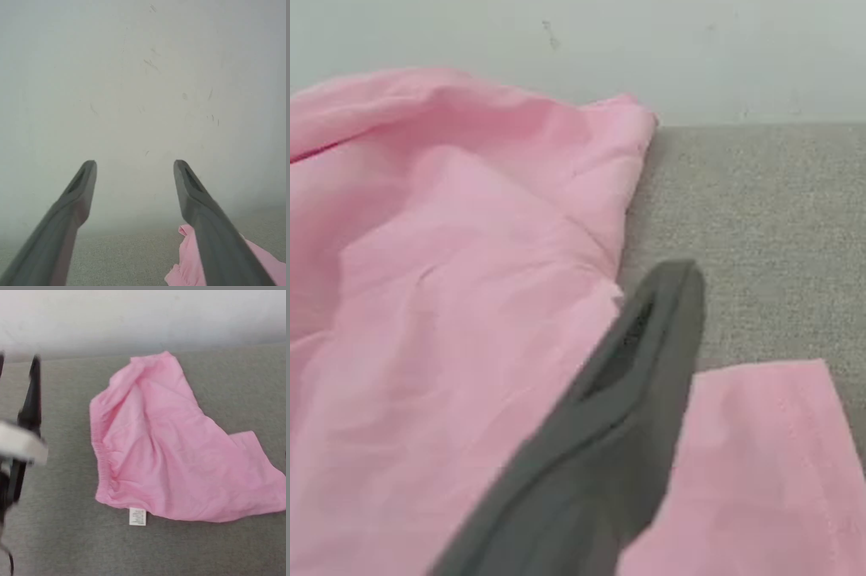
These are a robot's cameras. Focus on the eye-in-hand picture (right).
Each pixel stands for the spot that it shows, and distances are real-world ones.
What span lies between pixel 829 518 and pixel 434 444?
0.11m

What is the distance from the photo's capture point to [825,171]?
363mm

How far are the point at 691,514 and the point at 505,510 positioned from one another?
0.14 metres

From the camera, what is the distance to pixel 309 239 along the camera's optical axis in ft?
1.13

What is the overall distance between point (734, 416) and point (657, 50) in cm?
38.3

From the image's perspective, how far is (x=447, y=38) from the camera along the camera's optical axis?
61.0 cm

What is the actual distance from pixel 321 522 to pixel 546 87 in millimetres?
415

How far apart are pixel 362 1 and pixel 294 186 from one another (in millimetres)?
300

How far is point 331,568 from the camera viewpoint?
23.8 centimetres

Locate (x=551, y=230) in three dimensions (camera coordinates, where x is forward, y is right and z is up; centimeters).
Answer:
(32.1, -0.9, 2.1)

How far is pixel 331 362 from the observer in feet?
0.99

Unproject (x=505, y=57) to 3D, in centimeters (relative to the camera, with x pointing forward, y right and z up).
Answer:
(60.5, -4.9, 15.8)

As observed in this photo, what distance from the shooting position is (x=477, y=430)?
26.4 cm

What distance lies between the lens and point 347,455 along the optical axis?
0.862 feet

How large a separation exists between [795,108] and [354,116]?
296 mm

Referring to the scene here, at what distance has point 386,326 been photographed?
0.31 m

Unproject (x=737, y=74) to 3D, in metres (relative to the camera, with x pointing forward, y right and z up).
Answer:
(0.558, 0.102, 0.143)

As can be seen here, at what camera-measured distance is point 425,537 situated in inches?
9.51
